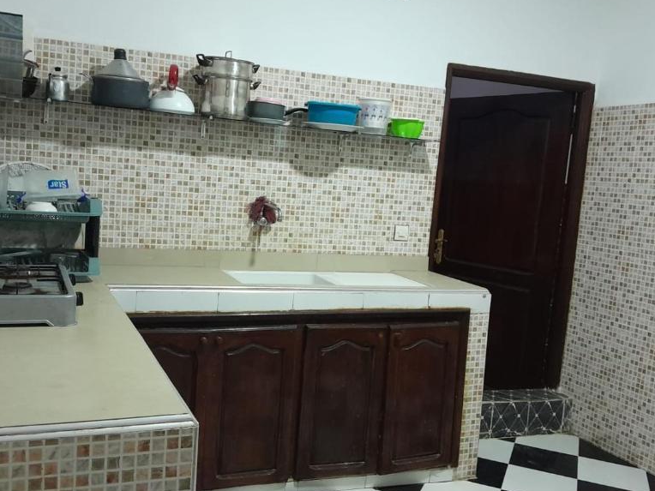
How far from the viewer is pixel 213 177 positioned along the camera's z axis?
3128 millimetres

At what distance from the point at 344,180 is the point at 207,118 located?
755 millimetres

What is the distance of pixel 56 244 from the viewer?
2420mm

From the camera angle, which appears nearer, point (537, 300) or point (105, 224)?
point (105, 224)

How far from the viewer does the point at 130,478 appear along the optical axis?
1145 mm

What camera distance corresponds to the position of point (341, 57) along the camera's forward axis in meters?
3.32

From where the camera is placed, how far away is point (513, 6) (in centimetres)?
364

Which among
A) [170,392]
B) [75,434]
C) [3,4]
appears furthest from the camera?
[3,4]

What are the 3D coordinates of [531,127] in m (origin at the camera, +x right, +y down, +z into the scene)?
(1.16, -0.68, 3.98)

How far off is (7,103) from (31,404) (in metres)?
1.95

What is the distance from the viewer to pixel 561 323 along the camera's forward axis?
156 inches

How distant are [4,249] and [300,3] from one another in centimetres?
177

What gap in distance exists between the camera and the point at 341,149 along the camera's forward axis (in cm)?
336

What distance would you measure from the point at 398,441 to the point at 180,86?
185cm

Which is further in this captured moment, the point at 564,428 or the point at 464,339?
the point at 564,428

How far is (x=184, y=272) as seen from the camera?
295cm

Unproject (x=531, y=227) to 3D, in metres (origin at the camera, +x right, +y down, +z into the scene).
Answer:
(1.17, -0.10, 3.97)

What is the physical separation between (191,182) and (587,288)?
2264mm

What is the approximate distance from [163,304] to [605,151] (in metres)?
2.59

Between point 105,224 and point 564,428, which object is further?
point 564,428

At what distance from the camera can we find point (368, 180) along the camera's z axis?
3449 mm

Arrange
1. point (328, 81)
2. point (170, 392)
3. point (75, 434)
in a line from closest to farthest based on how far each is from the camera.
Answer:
1. point (75, 434)
2. point (170, 392)
3. point (328, 81)

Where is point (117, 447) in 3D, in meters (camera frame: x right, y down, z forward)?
(-0.36, 0.34, 1.13)
